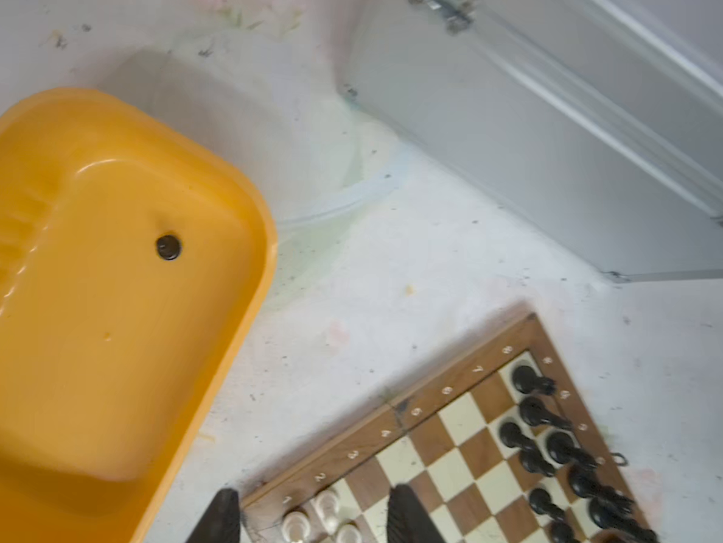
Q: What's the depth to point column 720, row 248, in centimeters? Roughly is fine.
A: 24
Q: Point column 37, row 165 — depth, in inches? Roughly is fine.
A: 9
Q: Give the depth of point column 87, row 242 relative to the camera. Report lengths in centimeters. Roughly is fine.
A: 25
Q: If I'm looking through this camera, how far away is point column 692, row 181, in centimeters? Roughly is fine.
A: 21
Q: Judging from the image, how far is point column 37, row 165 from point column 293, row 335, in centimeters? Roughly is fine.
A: 19
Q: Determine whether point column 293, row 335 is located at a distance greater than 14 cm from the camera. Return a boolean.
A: true
